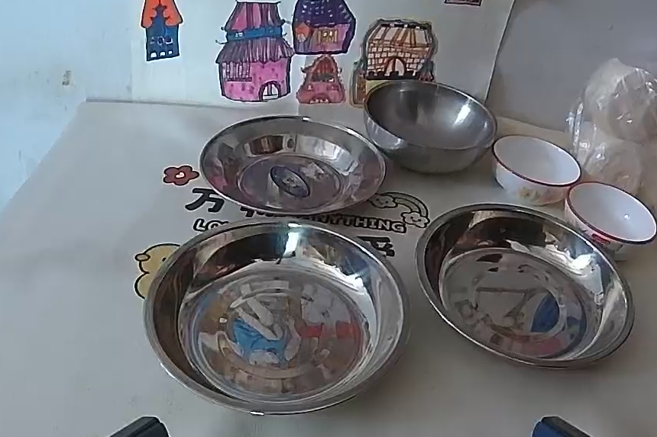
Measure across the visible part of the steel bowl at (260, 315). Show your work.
Physical span ≈ 16.2 cm
Edges: (145, 321), (407, 312)
Apparent span = √((407 − 145)² + (321 − 312)²) = 262 px
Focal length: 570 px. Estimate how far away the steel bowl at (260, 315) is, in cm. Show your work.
Depth = focal length × physical span ÷ apparent span = 570 × 16.2 ÷ 262 = 35.2 cm
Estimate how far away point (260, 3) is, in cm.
49.9
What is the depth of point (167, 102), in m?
0.573
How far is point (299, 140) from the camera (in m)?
0.523
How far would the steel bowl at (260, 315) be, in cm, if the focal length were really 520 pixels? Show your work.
Depth = focal length × physical span ÷ apparent span = 520 × 16.2 ÷ 262 = 32.2 cm
